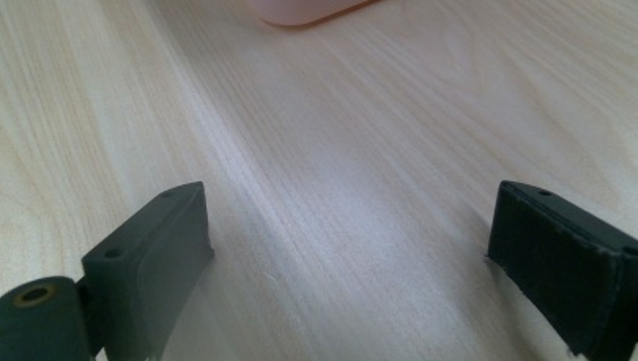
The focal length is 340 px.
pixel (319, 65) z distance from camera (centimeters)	16.9
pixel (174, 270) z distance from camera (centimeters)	7.8
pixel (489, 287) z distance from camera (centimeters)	11.8
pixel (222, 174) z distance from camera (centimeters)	14.3
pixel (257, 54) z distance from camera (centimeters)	17.4
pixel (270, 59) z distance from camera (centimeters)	17.2
